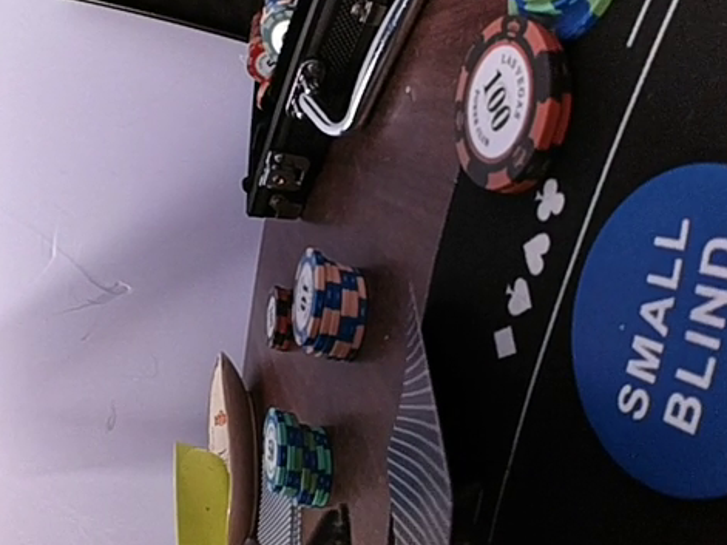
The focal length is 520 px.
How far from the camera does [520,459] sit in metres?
0.101

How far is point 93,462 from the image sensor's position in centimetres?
54.3

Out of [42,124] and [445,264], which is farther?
[42,124]

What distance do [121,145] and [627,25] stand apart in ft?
1.557

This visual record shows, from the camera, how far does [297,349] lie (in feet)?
0.990

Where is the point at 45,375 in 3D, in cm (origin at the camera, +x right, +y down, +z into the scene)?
(-35.1, 11.6, 49.9)

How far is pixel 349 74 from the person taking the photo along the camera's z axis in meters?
0.241

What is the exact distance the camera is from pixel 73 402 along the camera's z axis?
1.697ft

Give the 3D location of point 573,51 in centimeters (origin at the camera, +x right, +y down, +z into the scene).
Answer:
(4.3, -4.6, 9.6)

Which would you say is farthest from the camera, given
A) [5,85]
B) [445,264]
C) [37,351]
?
[37,351]

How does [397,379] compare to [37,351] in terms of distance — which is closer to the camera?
[397,379]

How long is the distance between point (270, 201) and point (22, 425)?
45.1 centimetres

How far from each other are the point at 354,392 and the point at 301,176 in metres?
0.134

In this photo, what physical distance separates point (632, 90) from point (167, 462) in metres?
0.623

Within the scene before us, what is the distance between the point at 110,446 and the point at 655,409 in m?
0.614

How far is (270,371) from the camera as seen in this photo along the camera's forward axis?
0.365 metres

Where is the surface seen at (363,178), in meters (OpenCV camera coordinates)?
(0.000, -0.040, 0.221)

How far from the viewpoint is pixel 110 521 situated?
1.877 feet

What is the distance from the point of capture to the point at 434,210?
0.513ft

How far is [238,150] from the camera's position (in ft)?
1.610

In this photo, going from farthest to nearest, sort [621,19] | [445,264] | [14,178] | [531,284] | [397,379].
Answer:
[14,178] → [397,379] → [445,264] → [531,284] → [621,19]

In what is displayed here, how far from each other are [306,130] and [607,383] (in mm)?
222

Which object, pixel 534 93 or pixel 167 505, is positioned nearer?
pixel 534 93
